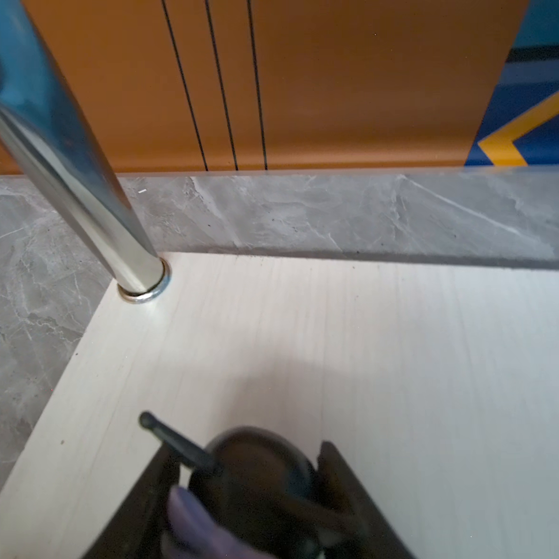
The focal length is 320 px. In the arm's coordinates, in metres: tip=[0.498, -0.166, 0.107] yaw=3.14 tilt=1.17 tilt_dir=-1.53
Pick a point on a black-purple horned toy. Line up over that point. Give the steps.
Black-purple horned toy: at (257, 472)
Going straight down, the gripper lands at: (249, 458)
Gap right in the picture ≈ 0.004 m
Gap up in the picture ≈ -0.007 m
Picture right, in the arm's axes = (cos(yaw), sin(yaw)) = (cos(3.14), sin(3.14)) = (-1.000, 0.002)
Picture up, in the arm's axes = (-sin(yaw), cos(yaw)) = (-0.002, -1.000)
Move = gap right × picture right + gap up × picture up = 0.004 × (-1.000, 0.002) + (-0.007) × (-0.002, -1.000) = (-0.004, 0.007) m
Goal = tip + move = (0.498, -0.166) + (-0.004, 0.007) = (0.494, -0.159) m
Distance to move = √((-0.004)² + 0.007²) = 0.008 m
Already lined up (within 0.02 m)? 0.008 < 0.02, so yes
